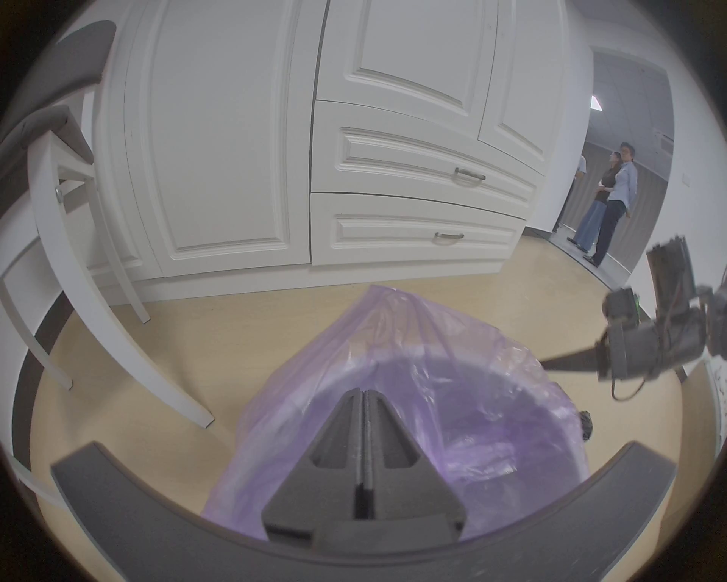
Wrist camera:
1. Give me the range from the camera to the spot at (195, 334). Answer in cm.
37 cm
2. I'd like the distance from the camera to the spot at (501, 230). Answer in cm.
60 cm
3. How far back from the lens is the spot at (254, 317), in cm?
44 cm
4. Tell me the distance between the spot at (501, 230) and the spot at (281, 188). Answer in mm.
712 mm
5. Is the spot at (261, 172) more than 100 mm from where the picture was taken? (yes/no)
yes
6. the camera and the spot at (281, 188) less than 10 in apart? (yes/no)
no
